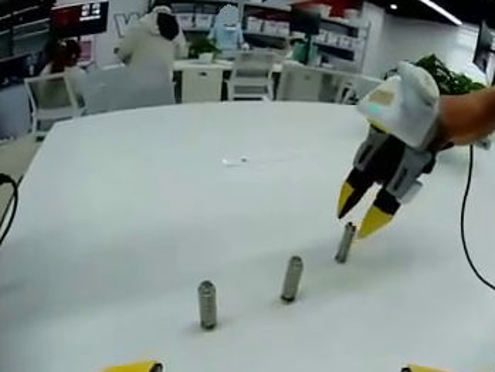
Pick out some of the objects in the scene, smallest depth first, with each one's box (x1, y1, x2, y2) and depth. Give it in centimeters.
1. silver metal cylinder: [199, 281, 217, 329], 24.7 cm
2. silver metal cylinder: [281, 256, 304, 304], 29.9 cm
3. silver metal cylinder: [335, 223, 356, 264], 37.8 cm
4. green potted plant: [386, 54, 485, 95], 73.7 cm
5. white chair: [111, 58, 176, 111], 110.0 cm
6. white chair: [24, 72, 84, 138], 159.6 cm
7. white chair: [227, 50, 275, 101], 282.4 cm
8. green potted plant: [189, 35, 221, 62], 307.8 cm
9. black monitor: [289, 7, 321, 37], 361.8 cm

